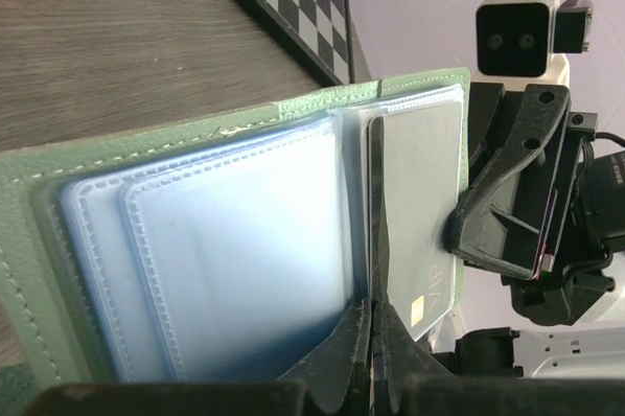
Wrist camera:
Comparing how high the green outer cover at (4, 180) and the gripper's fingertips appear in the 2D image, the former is higher.
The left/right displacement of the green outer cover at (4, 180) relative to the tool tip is 6 cm to the left.
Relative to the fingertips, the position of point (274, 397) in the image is lower.
